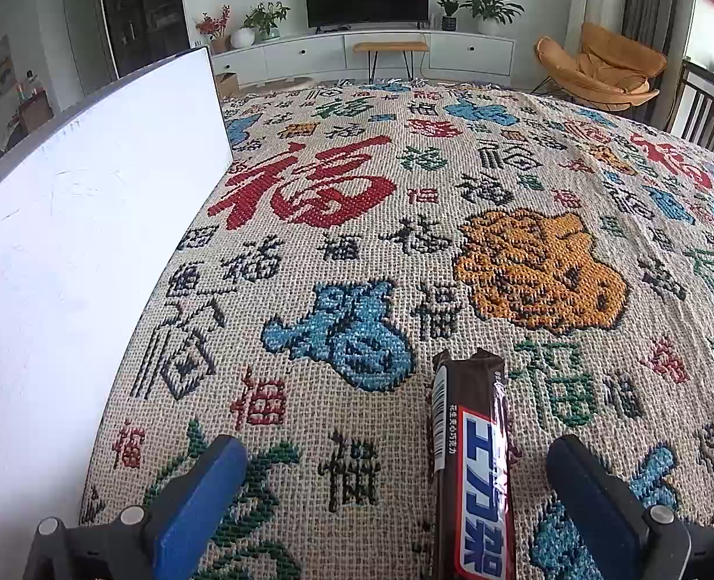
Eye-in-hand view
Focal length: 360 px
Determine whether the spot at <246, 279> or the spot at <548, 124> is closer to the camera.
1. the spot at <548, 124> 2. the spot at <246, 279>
2
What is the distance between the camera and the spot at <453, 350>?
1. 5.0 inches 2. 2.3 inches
1
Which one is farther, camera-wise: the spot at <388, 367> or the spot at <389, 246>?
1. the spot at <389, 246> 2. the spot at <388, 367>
1
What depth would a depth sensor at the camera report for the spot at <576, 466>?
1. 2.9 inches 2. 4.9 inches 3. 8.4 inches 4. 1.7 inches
1
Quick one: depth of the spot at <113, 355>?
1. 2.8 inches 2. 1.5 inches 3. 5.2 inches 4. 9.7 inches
3
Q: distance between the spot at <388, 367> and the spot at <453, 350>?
1.0 inches
